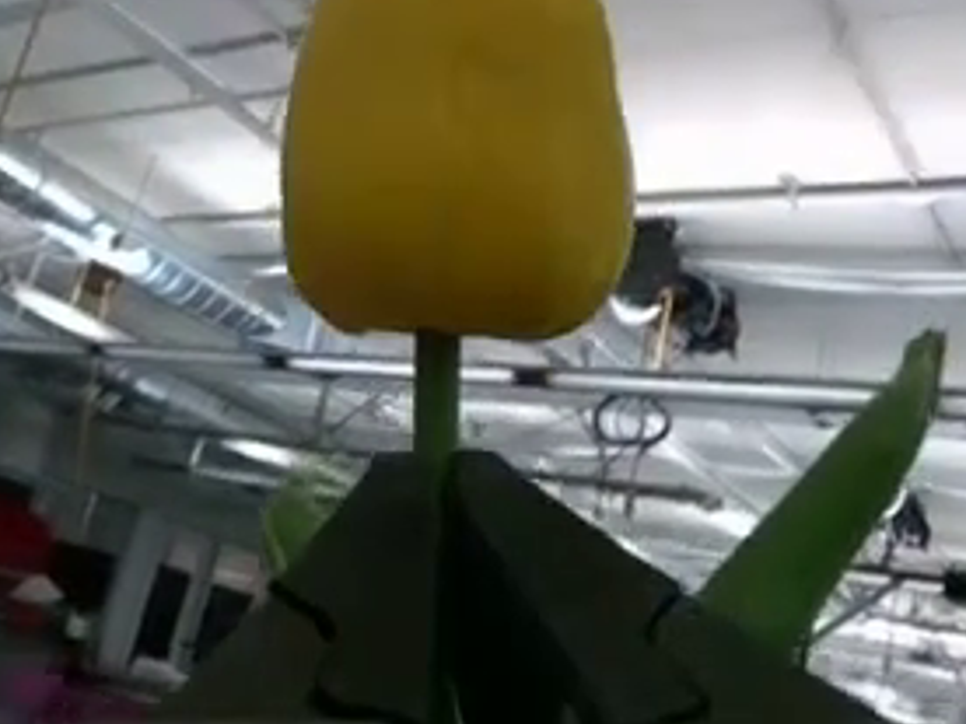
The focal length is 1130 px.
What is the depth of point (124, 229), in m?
4.69
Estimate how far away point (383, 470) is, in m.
0.10
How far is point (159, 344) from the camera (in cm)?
524.8
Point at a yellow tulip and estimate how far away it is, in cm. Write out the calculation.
Location: (456, 99)
Edges: (281, 194), (631, 194)
Size in pixels = 631 - 281 = 350 px
Real size ≈ 3.3 cm
Distance = focal length * real size / size in pixels = 1130 * 3.3 / 350 = 10.7 cm
